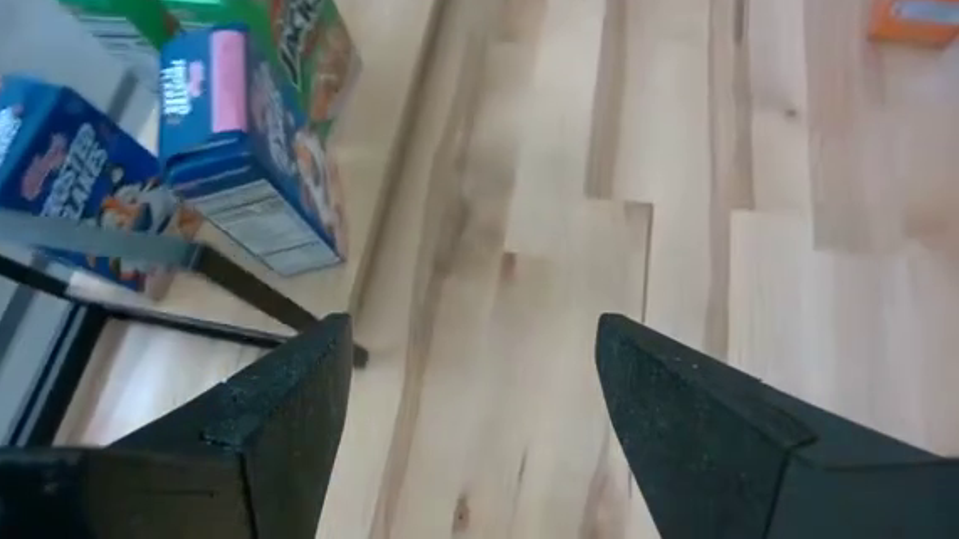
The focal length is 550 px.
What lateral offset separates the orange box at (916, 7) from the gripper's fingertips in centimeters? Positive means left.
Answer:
-28.2
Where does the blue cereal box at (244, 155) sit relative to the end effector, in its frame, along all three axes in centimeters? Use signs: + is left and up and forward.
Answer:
8.2, 1.4, 11.6
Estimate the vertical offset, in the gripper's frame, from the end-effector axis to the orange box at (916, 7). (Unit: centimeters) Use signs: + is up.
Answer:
7.7
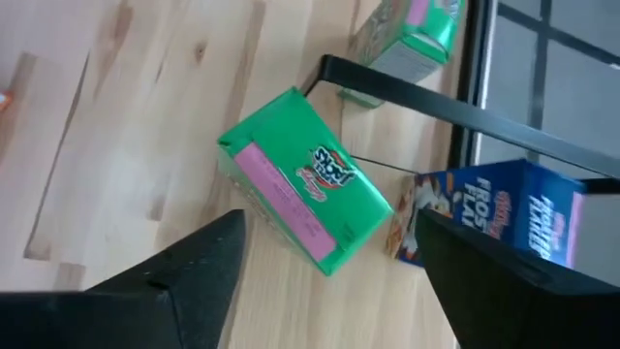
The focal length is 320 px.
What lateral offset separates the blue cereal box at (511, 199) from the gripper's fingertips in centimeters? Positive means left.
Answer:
-10.0
